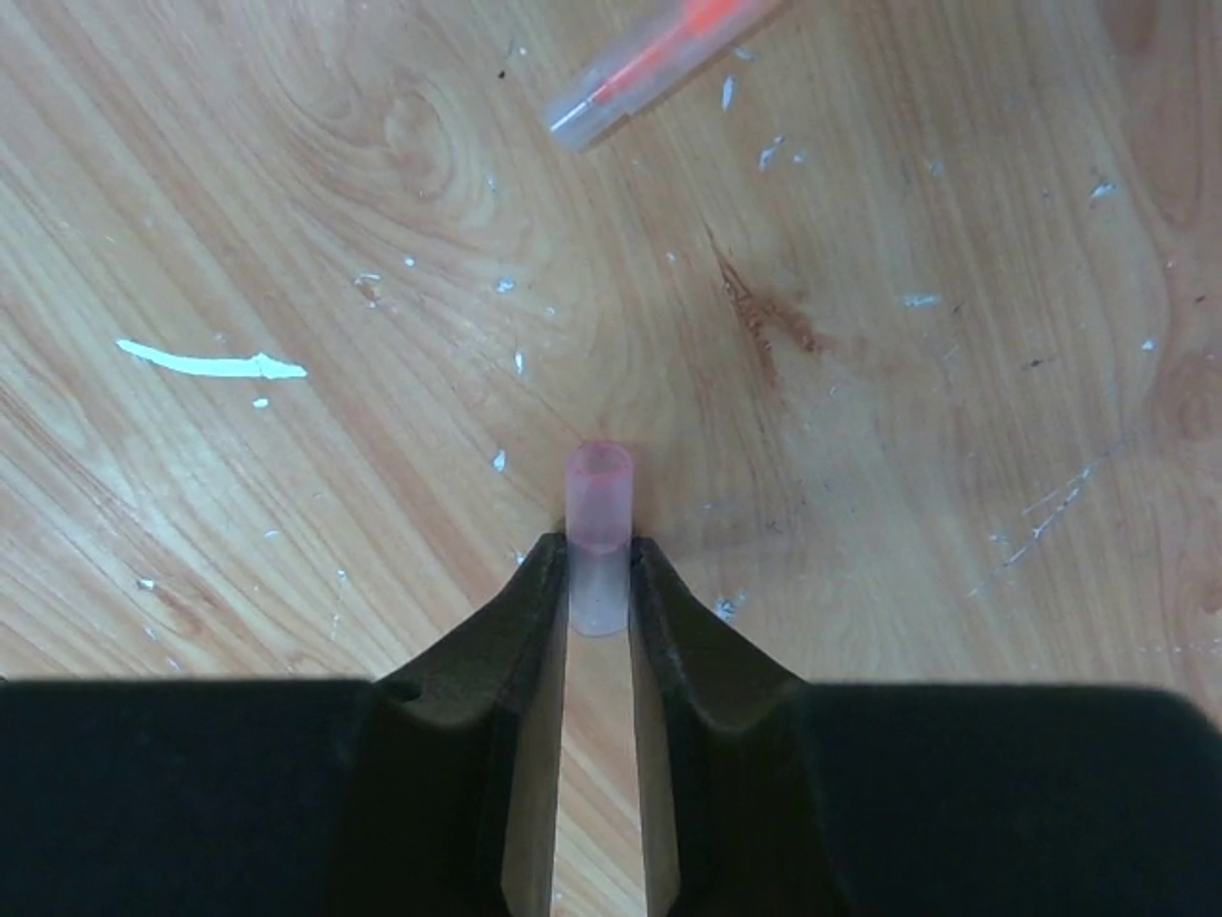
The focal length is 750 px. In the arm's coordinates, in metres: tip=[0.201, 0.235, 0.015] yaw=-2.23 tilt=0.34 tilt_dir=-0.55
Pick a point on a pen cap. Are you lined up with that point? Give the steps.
Pen cap: at (673, 39)
Where the gripper would land: (573, 550)
Offset right in the image ~ 0.016 m
Offset up in the image ~ 0.091 m
Image right, in the arm's axes = (cos(yaw), sin(yaw)) = (cos(-2.23), sin(-2.23)) = (-0.612, -0.790)
Image up, in the arm's axes = (-sin(yaw), cos(yaw)) = (0.790, -0.612)
Move = offset right * image right + offset up * image up = 0.016 * (-0.612, -0.790) + 0.091 * (0.790, -0.612) = (0.062, -0.068) m
Target = tip + move = (0.201, 0.235) + (0.062, -0.068) = (0.263, 0.167) m
Length of the move = sqrt(0.062**2 + (-0.068)**2) = 0.092 m
Lined up (within 0.02 m)? 0.092 >= 0.02, so no
